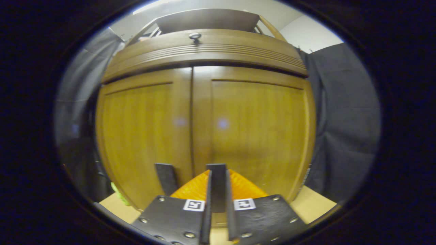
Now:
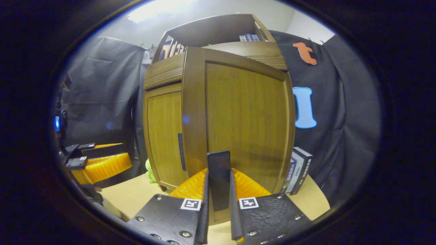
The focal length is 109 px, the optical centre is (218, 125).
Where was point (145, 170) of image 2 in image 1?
[112, 190]
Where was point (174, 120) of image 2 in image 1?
[141, 136]
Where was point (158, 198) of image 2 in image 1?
on the gripper
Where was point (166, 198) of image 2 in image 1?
on the gripper
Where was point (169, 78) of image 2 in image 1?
[141, 61]
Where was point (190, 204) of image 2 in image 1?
on the gripper
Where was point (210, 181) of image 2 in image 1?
on the gripper
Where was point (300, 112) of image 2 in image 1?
hidden
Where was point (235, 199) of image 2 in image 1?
on the gripper
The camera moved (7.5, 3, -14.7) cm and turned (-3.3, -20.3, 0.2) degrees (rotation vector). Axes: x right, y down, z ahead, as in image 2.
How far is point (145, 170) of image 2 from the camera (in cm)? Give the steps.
Match in image 1: (112, 190)
Lens distortion: too large to triangulate
Estimated depth ≈ 79.2 cm
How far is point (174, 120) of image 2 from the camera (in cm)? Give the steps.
Match in image 1: (141, 136)
Lens distortion: too large to triangulate
Estimated depth ≈ 34.9 cm
